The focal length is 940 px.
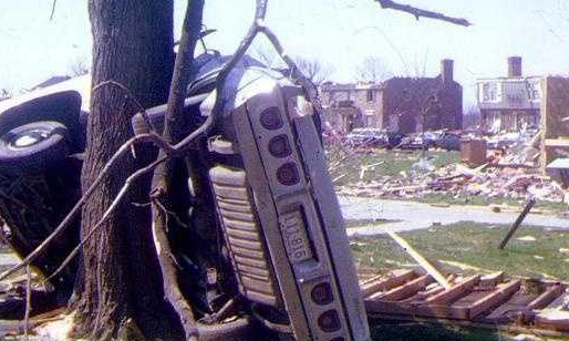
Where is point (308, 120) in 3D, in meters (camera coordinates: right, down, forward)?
(0.13, -0.28, 5.25)

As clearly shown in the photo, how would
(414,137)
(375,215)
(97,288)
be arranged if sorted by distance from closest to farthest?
(97,288), (375,215), (414,137)

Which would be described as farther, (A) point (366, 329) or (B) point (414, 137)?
(B) point (414, 137)

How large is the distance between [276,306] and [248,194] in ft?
2.14

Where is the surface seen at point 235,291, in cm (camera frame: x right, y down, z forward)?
(-30, 74, 576)

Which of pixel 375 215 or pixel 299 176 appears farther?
pixel 375 215

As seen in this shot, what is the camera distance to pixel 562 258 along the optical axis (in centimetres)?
1189

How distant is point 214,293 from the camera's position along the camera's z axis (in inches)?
232

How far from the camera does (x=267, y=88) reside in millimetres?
5255

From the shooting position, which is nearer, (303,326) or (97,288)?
(303,326)

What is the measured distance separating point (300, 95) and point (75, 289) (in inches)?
103

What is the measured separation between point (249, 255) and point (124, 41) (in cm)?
222

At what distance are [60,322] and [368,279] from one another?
323 centimetres

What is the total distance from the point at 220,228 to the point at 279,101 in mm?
956

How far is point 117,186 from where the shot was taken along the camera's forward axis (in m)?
6.68

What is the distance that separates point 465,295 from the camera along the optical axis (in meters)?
7.93

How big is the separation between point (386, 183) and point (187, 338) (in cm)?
2486

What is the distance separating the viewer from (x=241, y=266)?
5.46m

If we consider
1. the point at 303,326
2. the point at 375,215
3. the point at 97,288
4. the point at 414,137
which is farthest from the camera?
the point at 414,137

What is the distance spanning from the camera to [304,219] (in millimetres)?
5150

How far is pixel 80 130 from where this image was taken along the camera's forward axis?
7526 millimetres

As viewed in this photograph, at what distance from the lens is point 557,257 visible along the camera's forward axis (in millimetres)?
12046

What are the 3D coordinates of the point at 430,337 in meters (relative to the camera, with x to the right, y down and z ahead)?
(1.03, 1.18, 6.70)
